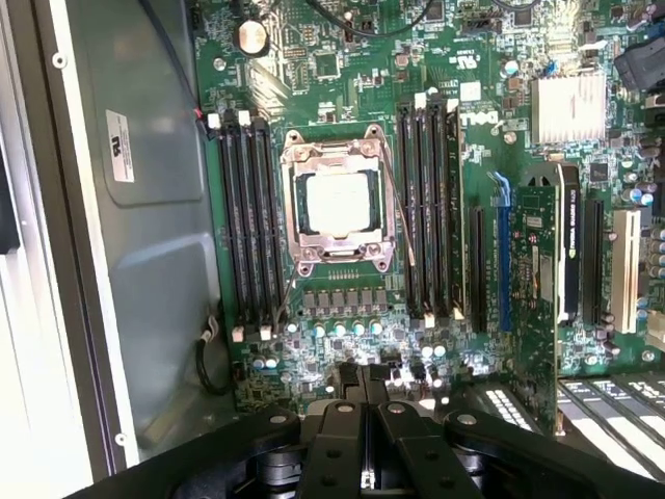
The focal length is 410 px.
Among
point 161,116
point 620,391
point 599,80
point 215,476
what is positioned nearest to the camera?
point 215,476

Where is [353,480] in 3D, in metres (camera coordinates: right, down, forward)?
(0.004, 0.041, 0.074)

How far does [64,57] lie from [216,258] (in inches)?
7.00

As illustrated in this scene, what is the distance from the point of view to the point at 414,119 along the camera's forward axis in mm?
276

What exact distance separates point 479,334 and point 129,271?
23.9cm

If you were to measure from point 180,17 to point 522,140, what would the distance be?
0.794 feet

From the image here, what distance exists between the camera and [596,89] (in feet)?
0.862

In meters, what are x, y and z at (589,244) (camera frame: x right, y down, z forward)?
(0.181, -0.007, 0.284)

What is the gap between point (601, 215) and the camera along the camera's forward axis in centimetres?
27.7

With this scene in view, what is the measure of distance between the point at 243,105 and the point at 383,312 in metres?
0.178

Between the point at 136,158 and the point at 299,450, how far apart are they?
0.528ft

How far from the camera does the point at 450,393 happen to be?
30.9 cm

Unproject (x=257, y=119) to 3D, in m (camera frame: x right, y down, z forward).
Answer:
(-0.049, -0.089, 0.268)

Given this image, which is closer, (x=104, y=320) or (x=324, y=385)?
(x=104, y=320)

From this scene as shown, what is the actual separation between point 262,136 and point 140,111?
9.3 cm

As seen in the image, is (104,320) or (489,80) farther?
(489,80)

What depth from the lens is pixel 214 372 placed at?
286 mm

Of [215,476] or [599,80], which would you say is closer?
[215,476]

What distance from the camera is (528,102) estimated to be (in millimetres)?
277

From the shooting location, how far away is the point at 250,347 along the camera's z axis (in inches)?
12.12

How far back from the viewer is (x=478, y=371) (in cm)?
30.7

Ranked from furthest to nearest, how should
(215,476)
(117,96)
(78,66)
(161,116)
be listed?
(161,116) → (117,96) → (78,66) → (215,476)

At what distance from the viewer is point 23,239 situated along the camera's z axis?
0.323 m
